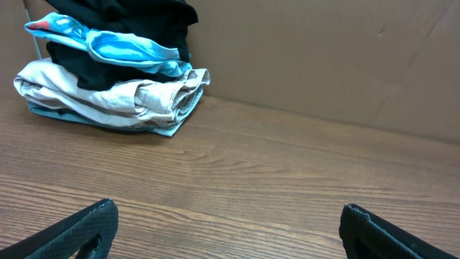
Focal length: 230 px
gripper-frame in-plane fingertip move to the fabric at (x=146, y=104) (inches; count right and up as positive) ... -5, -2
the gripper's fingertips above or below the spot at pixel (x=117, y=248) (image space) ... above
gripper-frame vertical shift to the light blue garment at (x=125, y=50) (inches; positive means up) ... 1
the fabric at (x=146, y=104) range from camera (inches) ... 14
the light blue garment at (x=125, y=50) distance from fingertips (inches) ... 13
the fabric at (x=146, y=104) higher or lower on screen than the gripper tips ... higher
